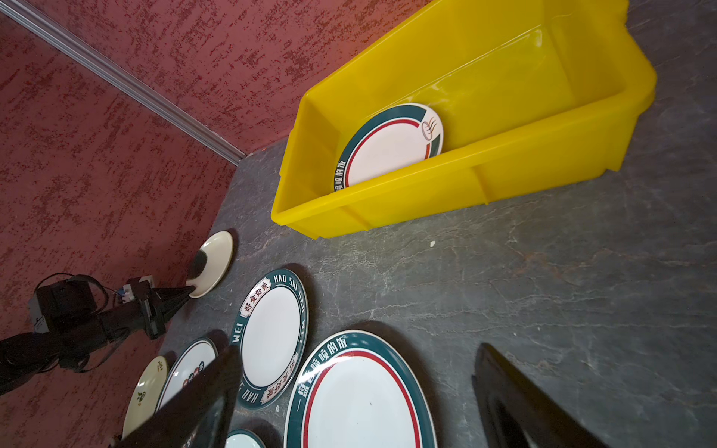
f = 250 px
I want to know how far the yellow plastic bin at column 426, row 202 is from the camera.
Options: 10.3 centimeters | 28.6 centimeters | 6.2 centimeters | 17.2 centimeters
28.6 centimeters
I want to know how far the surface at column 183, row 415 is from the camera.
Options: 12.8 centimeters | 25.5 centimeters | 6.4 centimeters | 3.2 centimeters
6.4 centimeters
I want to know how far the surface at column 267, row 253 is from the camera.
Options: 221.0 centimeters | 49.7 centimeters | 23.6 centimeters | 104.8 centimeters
49.7 centimeters
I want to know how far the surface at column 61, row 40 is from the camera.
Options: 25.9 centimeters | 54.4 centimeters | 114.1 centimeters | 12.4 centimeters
54.4 centimeters
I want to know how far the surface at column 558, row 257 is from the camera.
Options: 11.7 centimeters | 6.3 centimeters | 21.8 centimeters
21.8 centimeters
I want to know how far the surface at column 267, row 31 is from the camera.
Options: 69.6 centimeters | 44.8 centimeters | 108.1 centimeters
44.8 centimeters
